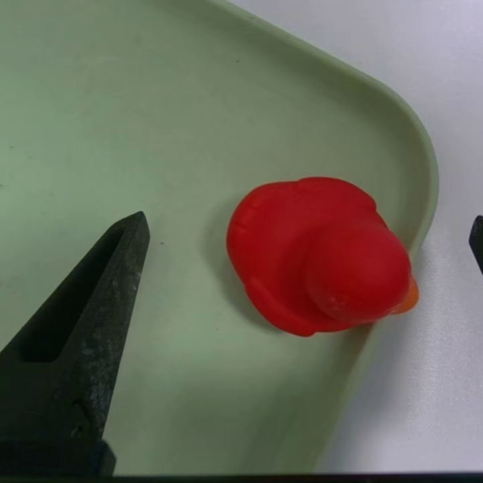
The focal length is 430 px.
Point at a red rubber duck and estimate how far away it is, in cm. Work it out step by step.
Position in the image: (319, 255)
Edges: (240, 279), (388, 230)
Size in the image = √((388 − 240)² + (279 − 230)²) = 156 px
True size ≈ 4.3 cm
Depth = focal length × true size ÷ size in the image = 430 × 4.3 ÷ 156 = 11.9 cm
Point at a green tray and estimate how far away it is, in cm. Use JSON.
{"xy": [17, 133], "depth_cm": 13.7}
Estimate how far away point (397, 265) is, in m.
0.104
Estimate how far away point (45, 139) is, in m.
0.137
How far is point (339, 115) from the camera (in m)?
0.144
